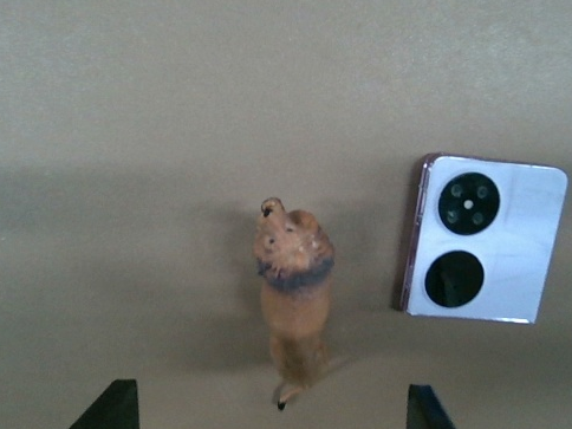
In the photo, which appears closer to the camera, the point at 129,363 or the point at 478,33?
the point at 478,33

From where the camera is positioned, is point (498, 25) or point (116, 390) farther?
point (498, 25)

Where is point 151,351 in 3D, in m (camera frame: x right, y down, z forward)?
(-0.074, 0.076, 0.251)

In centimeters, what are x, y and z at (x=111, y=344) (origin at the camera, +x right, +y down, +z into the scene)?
(-9.5, 7.1, 25.0)

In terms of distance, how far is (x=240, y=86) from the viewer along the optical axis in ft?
0.75

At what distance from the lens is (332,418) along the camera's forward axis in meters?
0.26

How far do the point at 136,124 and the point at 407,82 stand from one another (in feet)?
0.45

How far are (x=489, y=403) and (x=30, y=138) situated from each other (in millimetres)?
292

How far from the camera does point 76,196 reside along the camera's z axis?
0.773ft

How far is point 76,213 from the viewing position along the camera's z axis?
0.24m

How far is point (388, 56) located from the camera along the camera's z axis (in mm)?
228

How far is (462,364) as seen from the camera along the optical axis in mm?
259

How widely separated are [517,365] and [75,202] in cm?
26.2

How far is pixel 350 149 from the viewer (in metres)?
0.23

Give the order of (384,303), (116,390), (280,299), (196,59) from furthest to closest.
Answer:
(384,303) → (196,59) → (280,299) → (116,390)

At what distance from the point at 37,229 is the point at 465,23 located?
0.24 meters

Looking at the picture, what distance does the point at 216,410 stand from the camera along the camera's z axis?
0.26 meters

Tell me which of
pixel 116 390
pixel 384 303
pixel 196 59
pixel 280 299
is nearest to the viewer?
pixel 116 390

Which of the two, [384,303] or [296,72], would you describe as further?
[384,303]

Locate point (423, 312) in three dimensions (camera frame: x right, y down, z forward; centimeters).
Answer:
(7.2, 5.2, 23.5)

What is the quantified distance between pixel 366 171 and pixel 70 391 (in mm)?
203

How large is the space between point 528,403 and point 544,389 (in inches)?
0.49

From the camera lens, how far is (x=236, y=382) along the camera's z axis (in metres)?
0.26
